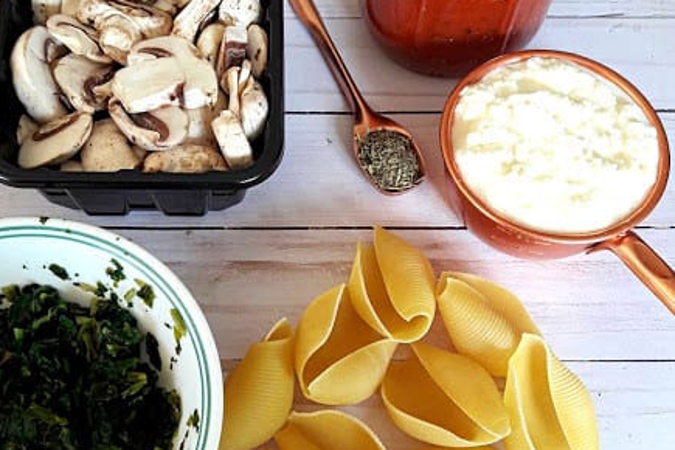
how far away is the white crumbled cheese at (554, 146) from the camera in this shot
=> approximately 21 inches
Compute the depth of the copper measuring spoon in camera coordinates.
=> approximately 23 inches
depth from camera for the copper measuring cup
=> approximately 21 inches
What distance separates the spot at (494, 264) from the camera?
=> approximately 22 inches
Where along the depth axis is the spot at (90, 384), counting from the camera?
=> approximately 20 inches
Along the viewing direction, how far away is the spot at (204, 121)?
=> approximately 22 inches
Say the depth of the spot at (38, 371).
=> approximately 20 inches
